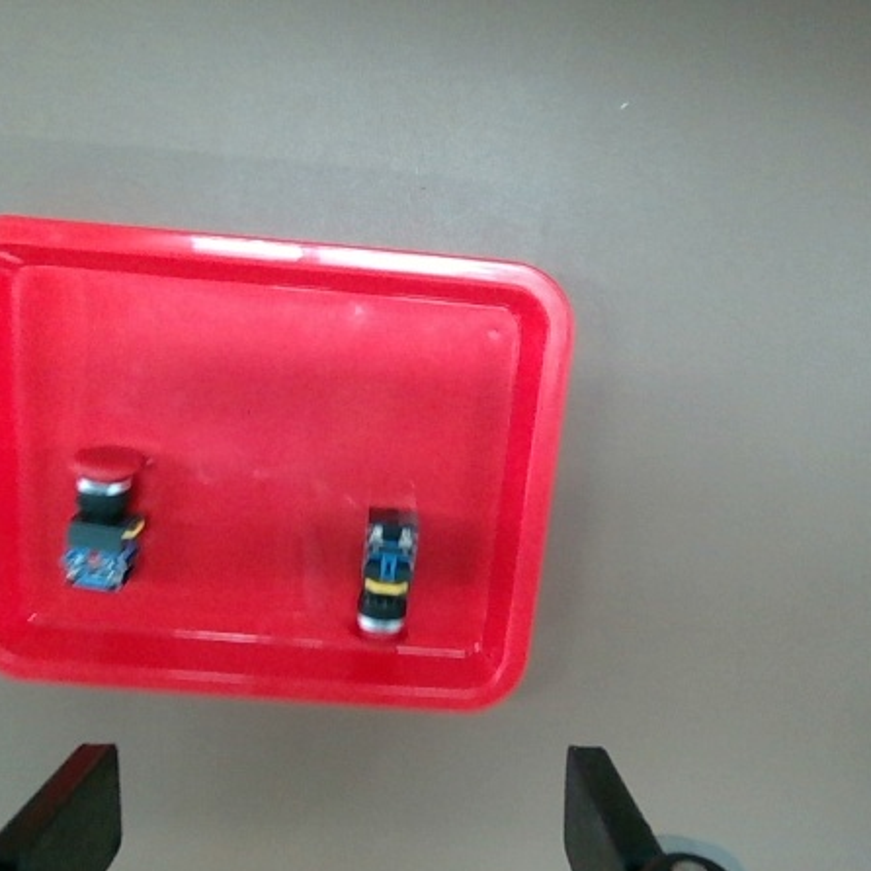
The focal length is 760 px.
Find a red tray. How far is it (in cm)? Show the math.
Position in the image: (297, 385)
Edges: (222, 691), (263, 240)
Apparent span = √((263 − 222)² + (691 − 240)²) = 453 px
True span ≈ 25.8 cm
Depth = focal length × true span ÷ apparent span = 760 × 25.8 ÷ 453 = 43.3 cm
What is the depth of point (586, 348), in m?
0.434
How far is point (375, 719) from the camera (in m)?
0.489
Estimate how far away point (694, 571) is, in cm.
47.0
